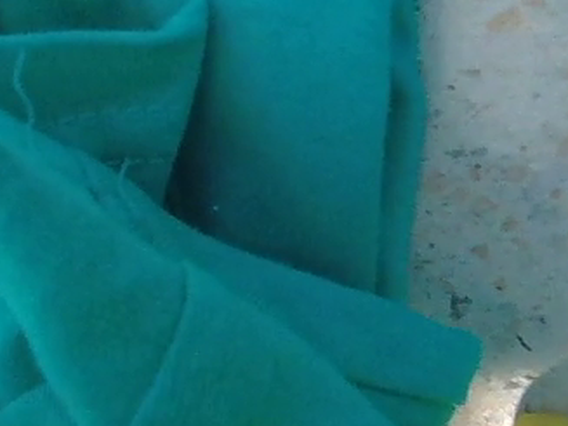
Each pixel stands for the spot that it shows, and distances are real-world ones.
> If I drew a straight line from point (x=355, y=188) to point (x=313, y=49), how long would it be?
1.8 cm
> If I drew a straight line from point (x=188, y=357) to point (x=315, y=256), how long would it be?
2.4 cm
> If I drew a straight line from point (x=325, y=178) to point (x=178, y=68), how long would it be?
2.3 cm
